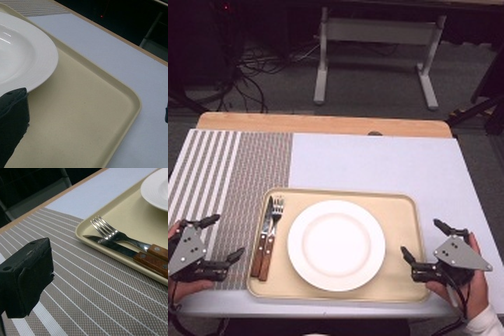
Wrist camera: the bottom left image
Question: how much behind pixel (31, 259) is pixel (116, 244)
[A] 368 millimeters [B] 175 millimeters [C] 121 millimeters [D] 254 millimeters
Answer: C

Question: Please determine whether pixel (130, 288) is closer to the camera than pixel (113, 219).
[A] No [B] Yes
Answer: B

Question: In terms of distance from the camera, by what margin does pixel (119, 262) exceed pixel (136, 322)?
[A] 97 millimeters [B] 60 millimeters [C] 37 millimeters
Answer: B

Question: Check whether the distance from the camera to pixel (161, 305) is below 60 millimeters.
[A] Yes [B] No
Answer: B

